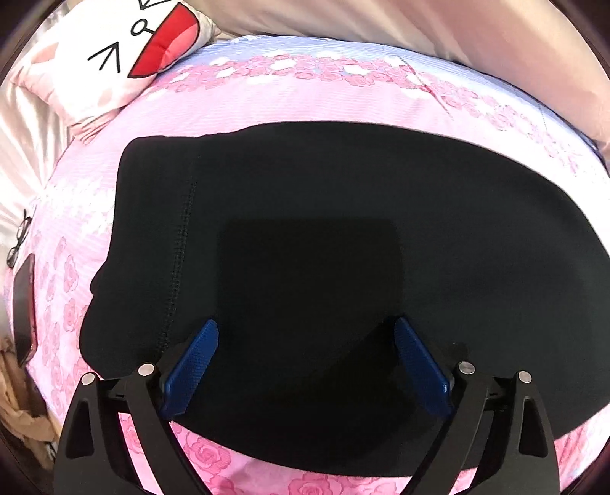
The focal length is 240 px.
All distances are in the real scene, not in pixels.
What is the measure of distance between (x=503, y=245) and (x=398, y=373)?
10.9cm

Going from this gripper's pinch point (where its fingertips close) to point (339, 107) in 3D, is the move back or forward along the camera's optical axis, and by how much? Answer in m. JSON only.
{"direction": "forward", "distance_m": 0.065}

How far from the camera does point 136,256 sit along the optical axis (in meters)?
0.128

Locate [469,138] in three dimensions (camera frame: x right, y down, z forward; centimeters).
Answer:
(16.8, -12.1, 17.8)

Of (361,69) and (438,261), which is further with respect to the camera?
(361,69)

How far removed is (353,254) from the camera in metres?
0.120

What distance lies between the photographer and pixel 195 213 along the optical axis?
133 millimetres

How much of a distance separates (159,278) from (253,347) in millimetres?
71

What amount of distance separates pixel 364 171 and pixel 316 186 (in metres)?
0.031

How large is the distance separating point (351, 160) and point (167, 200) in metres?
0.125

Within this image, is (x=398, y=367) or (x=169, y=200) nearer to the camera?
(x=398, y=367)

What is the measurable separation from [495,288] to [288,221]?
133 mm

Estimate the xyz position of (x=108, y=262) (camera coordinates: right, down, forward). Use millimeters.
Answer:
(-146, 5, 129)

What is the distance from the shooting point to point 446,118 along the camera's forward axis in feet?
0.622

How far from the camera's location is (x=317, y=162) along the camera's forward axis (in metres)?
0.137

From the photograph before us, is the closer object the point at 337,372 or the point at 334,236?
the point at 337,372

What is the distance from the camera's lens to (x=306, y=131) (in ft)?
0.477

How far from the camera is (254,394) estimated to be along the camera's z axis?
10.1cm

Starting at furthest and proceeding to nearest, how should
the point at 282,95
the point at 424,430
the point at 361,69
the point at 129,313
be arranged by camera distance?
1. the point at 361,69
2. the point at 282,95
3. the point at 129,313
4. the point at 424,430

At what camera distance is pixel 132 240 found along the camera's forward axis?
0.432 ft

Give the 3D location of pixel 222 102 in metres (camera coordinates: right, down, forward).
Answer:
(-0.095, -0.174, 0.216)

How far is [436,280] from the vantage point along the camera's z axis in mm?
113

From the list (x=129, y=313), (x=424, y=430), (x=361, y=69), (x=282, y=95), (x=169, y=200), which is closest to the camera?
(x=424, y=430)

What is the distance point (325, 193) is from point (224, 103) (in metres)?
0.190

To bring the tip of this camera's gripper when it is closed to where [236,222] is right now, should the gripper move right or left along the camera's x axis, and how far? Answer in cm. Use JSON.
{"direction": "left", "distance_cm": 3.9}

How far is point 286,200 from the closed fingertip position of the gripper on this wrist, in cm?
6.7

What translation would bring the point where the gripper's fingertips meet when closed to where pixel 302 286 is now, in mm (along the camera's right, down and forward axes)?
(-2, -19, -14)
